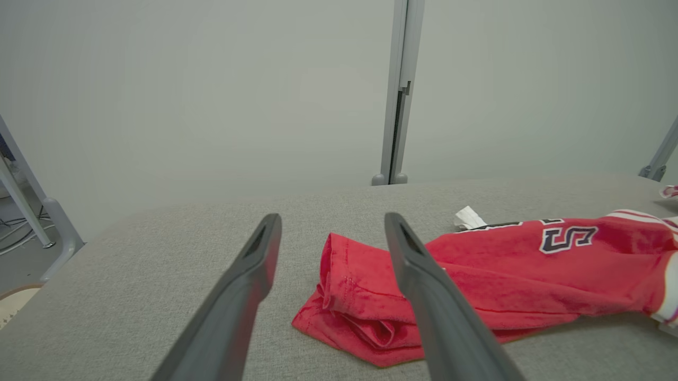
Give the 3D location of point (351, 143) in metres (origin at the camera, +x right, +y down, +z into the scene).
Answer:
(0.036, -0.170, 0.753)

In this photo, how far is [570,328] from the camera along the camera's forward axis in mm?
217

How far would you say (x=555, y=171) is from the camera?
87.9 cm

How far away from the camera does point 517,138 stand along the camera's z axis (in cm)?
80.1

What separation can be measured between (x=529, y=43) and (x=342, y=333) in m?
0.856

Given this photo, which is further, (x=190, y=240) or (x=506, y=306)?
(x=190, y=240)

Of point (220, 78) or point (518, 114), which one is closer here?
point (220, 78)

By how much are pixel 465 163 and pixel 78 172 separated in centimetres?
113.1

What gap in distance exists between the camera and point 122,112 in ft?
2.050

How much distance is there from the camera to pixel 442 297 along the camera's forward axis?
7.0 centimetres

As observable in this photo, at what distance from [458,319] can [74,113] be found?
2.977ft

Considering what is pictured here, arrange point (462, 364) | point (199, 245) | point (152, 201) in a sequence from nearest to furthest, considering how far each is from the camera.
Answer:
point (462, 364) < point (199, 245) < point (152, 201)

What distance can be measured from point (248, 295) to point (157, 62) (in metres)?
0.739

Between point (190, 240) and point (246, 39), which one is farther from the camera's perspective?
point (246, 39)

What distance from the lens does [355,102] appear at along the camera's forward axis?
2.276ft

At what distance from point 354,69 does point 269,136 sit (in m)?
0.283

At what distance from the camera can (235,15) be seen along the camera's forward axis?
0.561m

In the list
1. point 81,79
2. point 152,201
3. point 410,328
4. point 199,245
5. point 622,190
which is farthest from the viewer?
point 152,201

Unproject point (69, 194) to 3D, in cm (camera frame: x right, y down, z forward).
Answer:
(-77.4, -2.1, 71.0)

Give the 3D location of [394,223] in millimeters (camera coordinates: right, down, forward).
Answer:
(22, 8, 101)

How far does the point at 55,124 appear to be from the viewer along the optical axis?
61.1cm

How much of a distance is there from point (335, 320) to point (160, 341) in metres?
0.152

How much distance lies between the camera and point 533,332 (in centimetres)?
21.2
